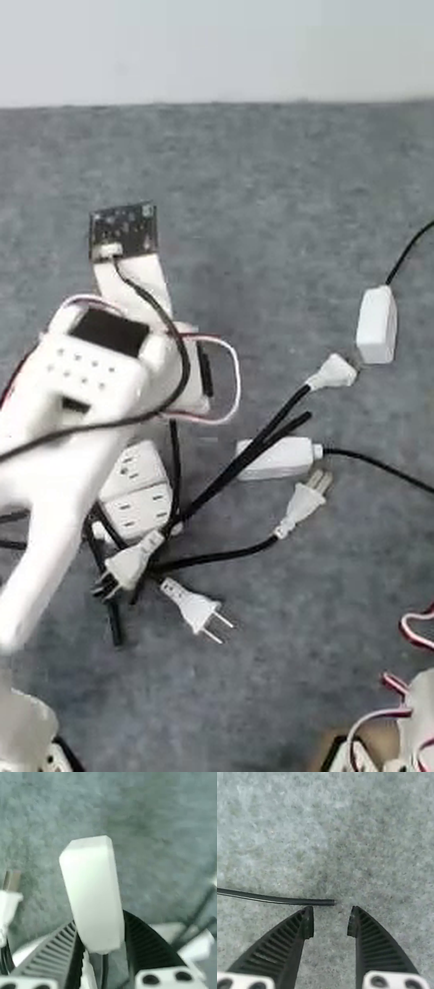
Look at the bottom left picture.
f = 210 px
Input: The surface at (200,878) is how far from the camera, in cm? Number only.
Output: 18.0
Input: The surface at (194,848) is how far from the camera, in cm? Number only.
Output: 17.4
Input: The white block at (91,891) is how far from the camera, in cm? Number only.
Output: 9.2
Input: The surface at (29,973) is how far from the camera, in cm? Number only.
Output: 8.0
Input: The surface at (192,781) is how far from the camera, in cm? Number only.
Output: 16.0
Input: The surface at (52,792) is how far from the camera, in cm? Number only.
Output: 15.1
